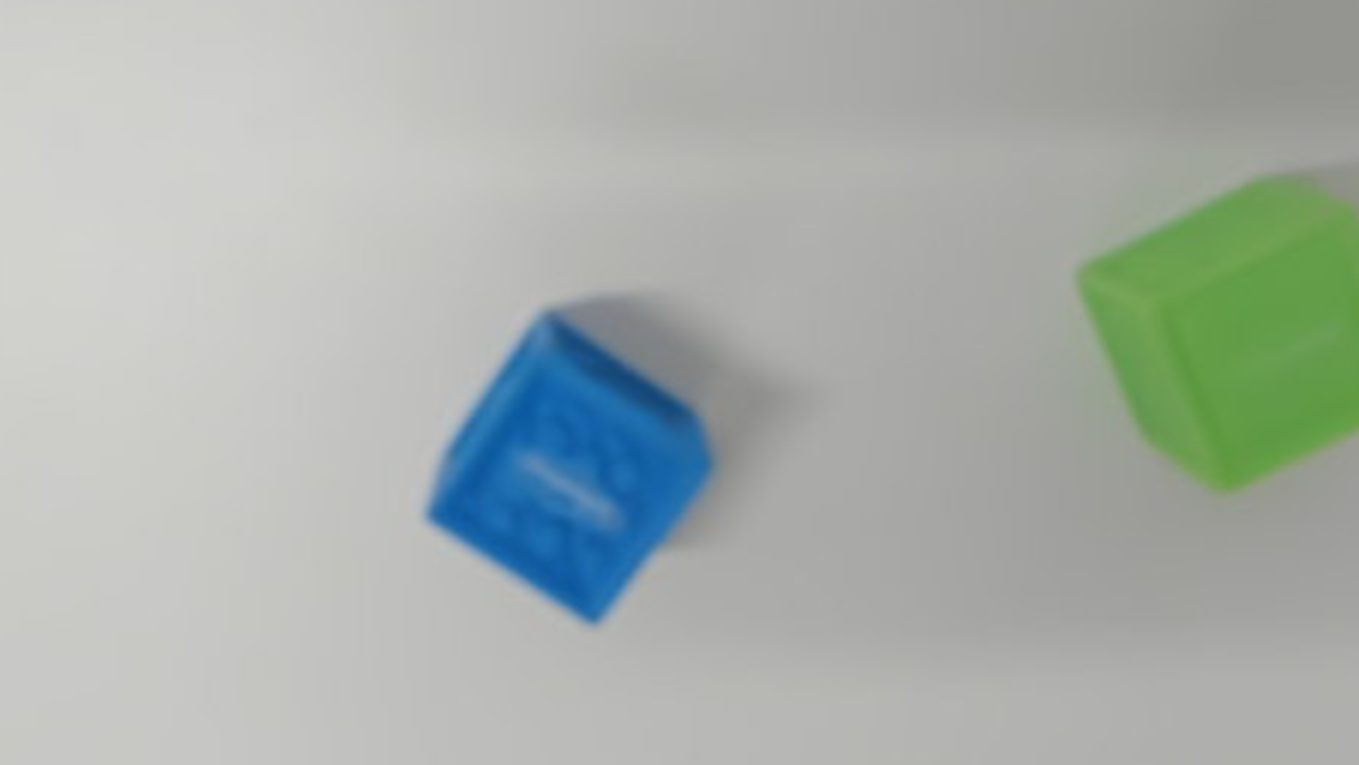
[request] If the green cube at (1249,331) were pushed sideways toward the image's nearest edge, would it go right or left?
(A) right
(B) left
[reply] A
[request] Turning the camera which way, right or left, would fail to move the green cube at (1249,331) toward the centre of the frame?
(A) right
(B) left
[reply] B
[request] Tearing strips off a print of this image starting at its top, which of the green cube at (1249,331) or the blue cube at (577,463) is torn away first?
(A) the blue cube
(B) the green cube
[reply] B
